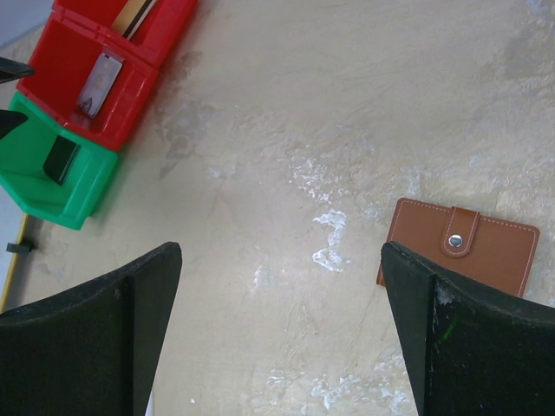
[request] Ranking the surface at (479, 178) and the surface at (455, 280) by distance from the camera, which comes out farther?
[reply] surface at (479, 178)
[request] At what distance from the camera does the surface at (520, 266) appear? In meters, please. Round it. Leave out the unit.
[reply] 0.25
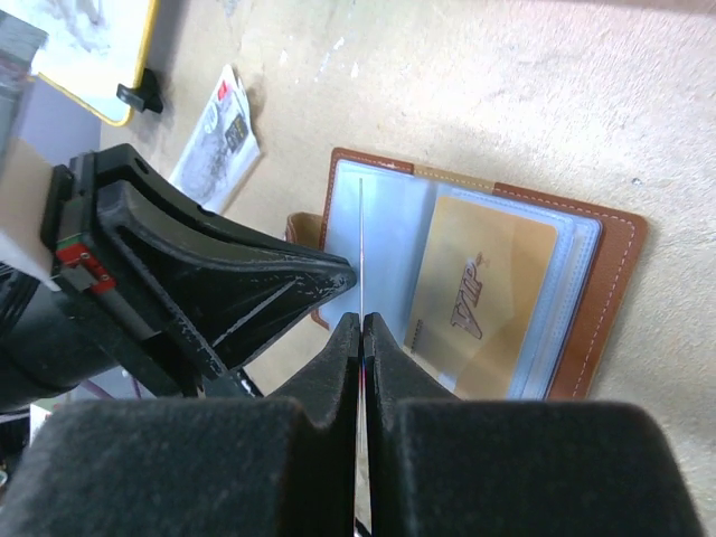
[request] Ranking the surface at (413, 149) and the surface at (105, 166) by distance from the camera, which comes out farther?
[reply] surface at (413, 149)
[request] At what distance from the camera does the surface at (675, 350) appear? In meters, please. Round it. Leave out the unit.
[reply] 0.14
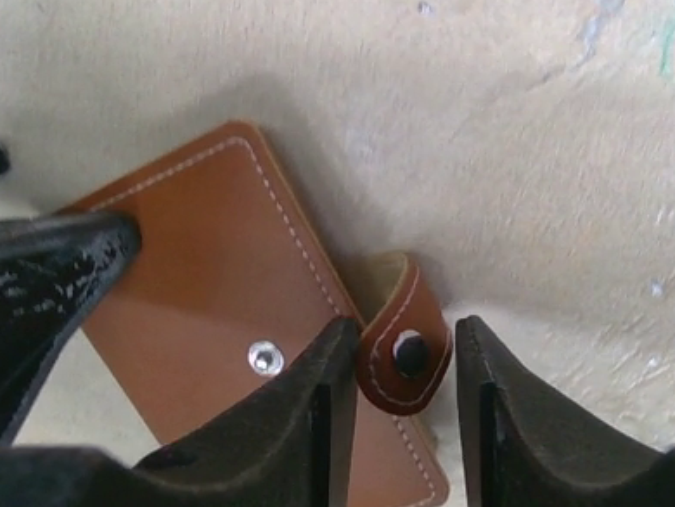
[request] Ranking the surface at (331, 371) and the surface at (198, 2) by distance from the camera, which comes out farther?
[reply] surface at (198, 2)
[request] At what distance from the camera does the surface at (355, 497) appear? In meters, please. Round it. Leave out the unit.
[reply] 0.17
